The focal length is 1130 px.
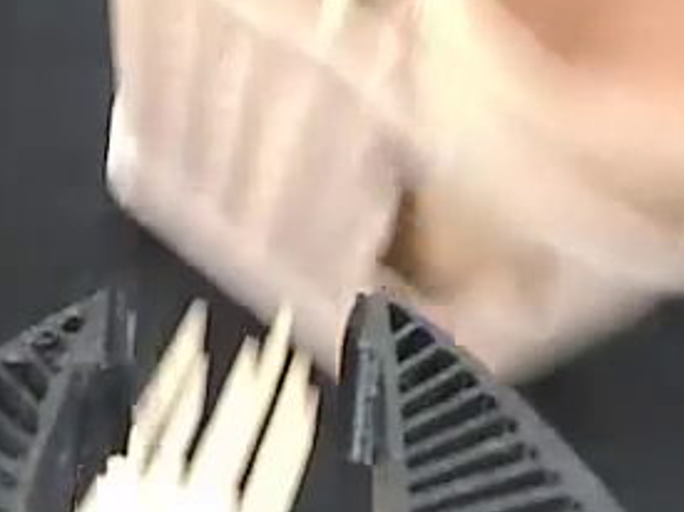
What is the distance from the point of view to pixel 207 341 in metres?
0.334

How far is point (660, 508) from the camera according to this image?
1.134 ft

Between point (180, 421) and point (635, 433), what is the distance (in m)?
0.133

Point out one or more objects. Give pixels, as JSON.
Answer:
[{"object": "paper cup", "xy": [665, 26]}]

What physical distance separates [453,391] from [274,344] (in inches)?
8.98

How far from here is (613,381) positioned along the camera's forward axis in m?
0.354

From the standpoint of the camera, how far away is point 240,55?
25.3 centimetres

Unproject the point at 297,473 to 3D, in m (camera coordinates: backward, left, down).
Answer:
(-0.328, 0.013, 0.061)

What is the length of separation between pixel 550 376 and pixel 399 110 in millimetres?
142

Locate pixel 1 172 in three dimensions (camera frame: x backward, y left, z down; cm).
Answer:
(-33.8, 10.5, -2.5)

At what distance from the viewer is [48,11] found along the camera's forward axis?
1.174 feet

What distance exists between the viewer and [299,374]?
336 millimetres

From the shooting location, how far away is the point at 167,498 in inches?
12.50

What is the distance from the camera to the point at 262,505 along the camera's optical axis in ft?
1.055
